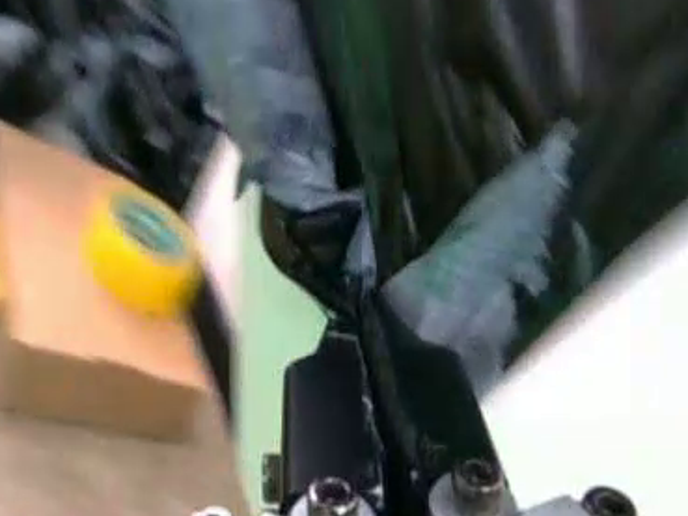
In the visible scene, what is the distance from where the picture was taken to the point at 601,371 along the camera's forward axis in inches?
15.03

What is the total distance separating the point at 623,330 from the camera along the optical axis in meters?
0.377

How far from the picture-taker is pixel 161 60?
0.900 meters

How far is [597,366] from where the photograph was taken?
0.383m
